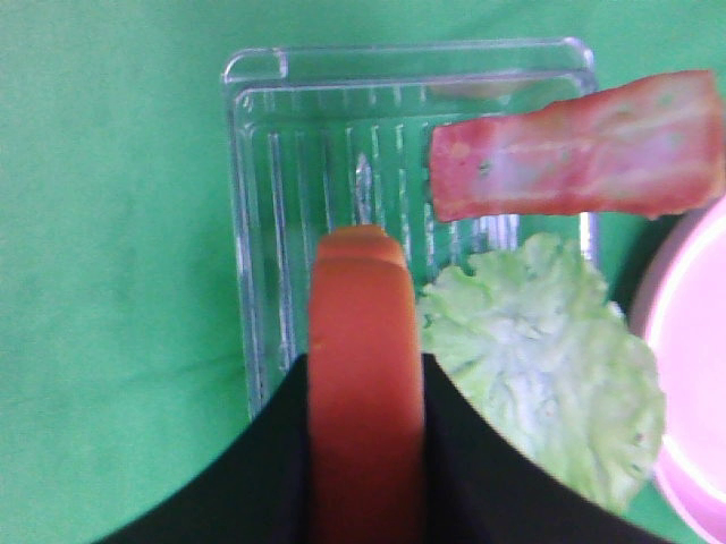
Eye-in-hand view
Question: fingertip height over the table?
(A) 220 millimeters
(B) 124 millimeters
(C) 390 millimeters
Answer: B

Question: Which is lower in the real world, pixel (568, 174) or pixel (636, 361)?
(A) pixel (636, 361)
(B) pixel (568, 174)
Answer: B

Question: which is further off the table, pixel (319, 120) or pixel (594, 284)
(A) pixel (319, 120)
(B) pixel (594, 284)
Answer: B

